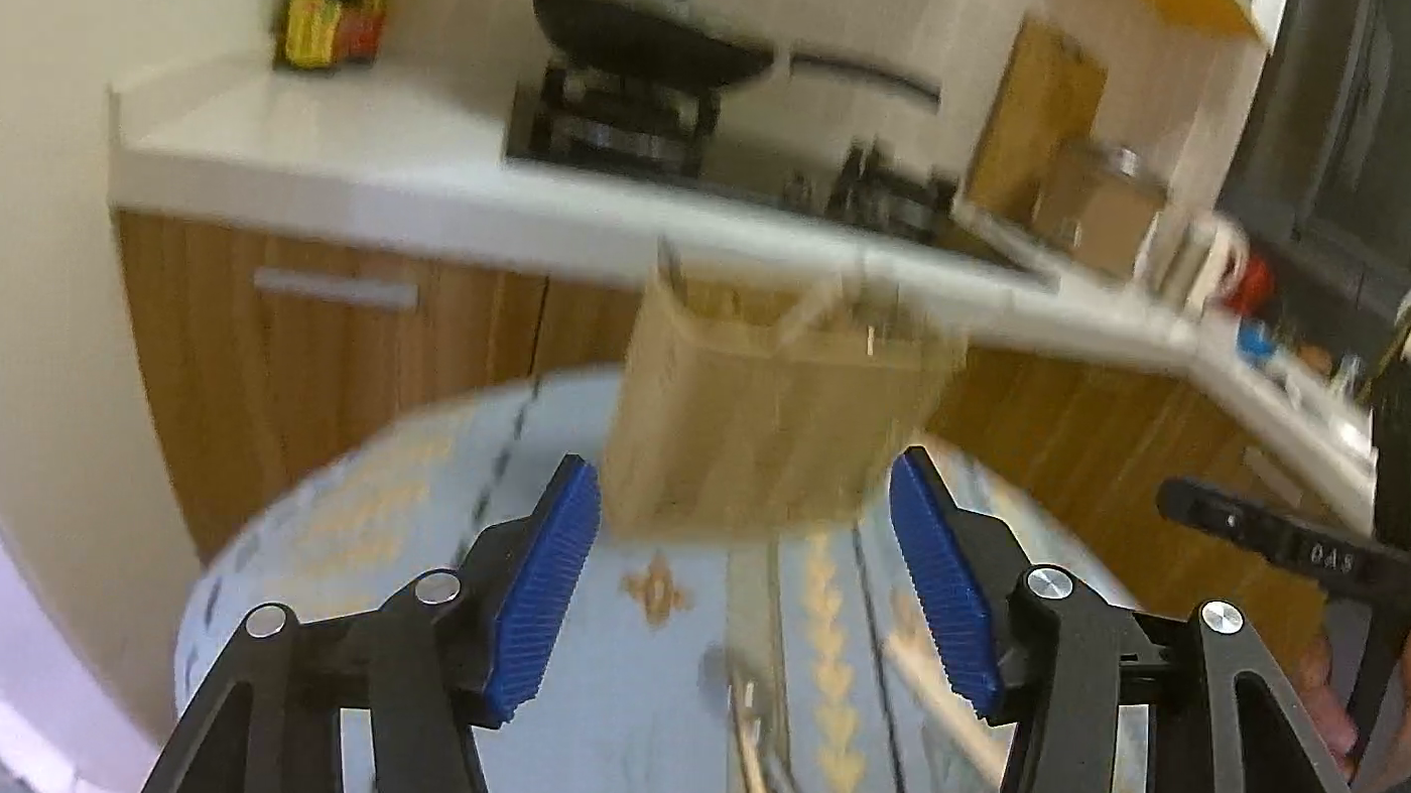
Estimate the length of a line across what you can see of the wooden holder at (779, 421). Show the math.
Physical size ≈ 16.5 cm
Edge pixels: (762, 539), (807, 274)
Size in pixels = √((807 − 762)² + (539 − 274)²) = 269 px
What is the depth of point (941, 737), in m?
0.268
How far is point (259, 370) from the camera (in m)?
0.415
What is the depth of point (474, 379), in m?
0.493
